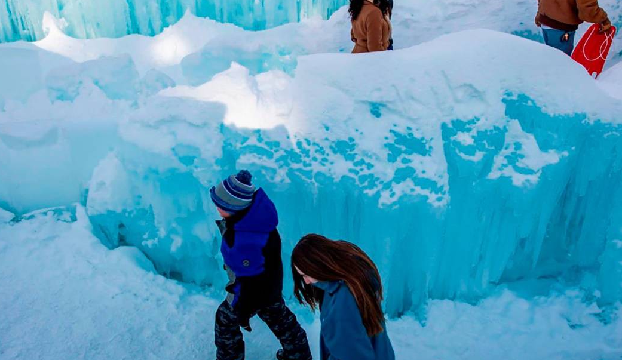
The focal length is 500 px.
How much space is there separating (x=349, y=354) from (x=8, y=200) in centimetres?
364

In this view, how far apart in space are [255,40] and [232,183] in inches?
145

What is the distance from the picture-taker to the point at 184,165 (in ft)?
10.9

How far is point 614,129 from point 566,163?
37cm

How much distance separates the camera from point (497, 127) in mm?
3200

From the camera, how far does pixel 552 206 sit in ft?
11.1

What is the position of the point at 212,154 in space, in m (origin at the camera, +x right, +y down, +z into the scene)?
(-0.65, -0.17, 3.28)

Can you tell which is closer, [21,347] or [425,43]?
[21,347]

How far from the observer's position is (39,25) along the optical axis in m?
5.46

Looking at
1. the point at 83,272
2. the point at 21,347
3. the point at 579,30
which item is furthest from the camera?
the point at 579,30

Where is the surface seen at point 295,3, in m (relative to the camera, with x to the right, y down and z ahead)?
(-0.19, -2.18, 6.18)

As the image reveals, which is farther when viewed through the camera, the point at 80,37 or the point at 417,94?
the point at 80,37

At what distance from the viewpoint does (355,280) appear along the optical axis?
5.76ft

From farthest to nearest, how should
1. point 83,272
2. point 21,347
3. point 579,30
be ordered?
point 579,30, point 83,272, point 21,347

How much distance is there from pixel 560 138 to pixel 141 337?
116 inches

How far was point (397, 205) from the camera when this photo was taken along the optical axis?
3169mm

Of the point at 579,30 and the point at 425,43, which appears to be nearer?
the point at 425,43

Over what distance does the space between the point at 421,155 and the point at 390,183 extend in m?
0.28

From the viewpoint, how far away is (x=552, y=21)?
405cm

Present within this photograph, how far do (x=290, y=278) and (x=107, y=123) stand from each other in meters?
2.35

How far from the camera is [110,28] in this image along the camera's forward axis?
576 centimetres

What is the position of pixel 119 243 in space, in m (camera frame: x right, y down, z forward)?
(-1.48, 0.50, 3.88)

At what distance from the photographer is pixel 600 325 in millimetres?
3397
